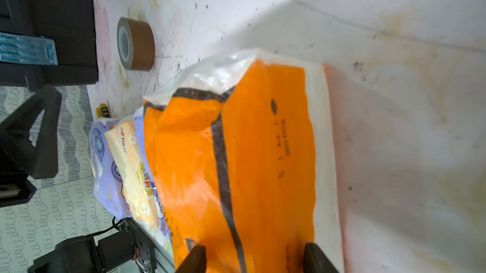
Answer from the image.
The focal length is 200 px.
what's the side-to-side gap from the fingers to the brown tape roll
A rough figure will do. 14cm left
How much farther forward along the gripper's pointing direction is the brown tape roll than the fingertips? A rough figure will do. 19cm
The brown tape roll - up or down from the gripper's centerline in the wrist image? Up
